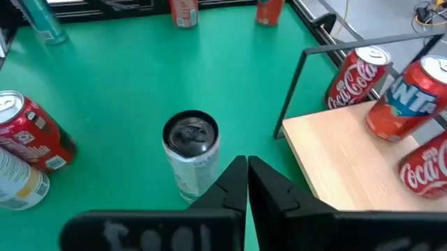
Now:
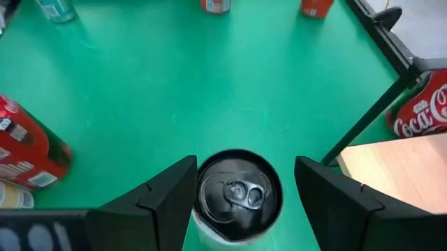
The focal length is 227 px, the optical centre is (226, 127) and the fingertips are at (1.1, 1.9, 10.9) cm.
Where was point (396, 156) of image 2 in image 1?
[324, 124]
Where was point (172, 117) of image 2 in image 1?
[154, 113]
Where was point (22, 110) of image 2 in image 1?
[41, 107]
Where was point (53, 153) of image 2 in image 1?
[63, 141]
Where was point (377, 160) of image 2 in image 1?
[310, 127]
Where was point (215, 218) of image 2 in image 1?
[178, 148]
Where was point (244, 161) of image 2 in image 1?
[195, 118]
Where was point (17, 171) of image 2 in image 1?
[38, 154]
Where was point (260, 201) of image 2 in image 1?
[205, 139]
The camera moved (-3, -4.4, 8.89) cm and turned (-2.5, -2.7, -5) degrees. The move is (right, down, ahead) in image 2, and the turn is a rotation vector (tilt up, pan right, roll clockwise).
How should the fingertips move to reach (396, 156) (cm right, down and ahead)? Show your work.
Match in image 1: (324, 124)
Lens distortion: small
With the camera's turn undone = (324, 124) rotated by (2.5, 2.7, 5) degrees = (337, 123)
Disparity in x = 337 - 396 = -59 px
Pixels from centre = 337 - 226 = 111 px
Depth = (focal length * move right - pixels from centre * move ahead) / disparity = (227 * (-3) - 111 * 8.89) / (-59) = (-681 - 986.79) / (-59) = -1667.79 / (-59) = 28.3 cm
Right of the camera: about 21.5 cm
Down from the camera: about 3.7 cm
Offset = (right, down, depth) - fingertips = (21.5, 3.7, 28.3) - (1.1, 1.9, 10.9) = (20.4, 1.8, 17.4) cm
Between the fingers? no
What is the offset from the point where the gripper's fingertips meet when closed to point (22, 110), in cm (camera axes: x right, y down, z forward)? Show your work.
Match in image 1: (41, 107)
Lens distortion: small
With the camera's turn undone = (41, 107) rotated by (2.5, 2.7, 5) degrees = (60, 83)
Disparity in x = 60 - 22 = 38 px
Pixels from centre = 60 - 226 = -166 px
Depth = (focal length * move right - pixels from centre * move ahead) / disparity = (227 * (-3) - (-166) * 8.89) / 38 = (-681 - (-1475.74)) / 38 = 794.74 / 38 = 20.9 cm
Right of the camera: about -19.1 cm
Down from the camera: about -1.6 cm
Offset = (right, down, depth) - fingertips = (-19.1, -1.6, 20.9) - (1.1, 1.9, 10.9) = (-20.2, -3.5, 10.0) cm
Between the fingers? no
